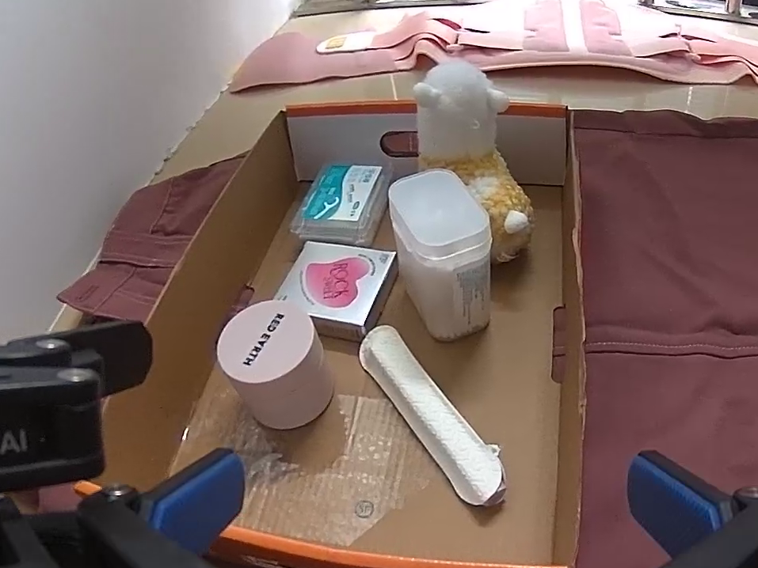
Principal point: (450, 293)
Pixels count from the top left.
**Roughly where is the pink cylinder jar relative to the camera, in m? Use x right, y down, z forward for the axes and give x, y, z.**
-0.085, 0.022, 0.298

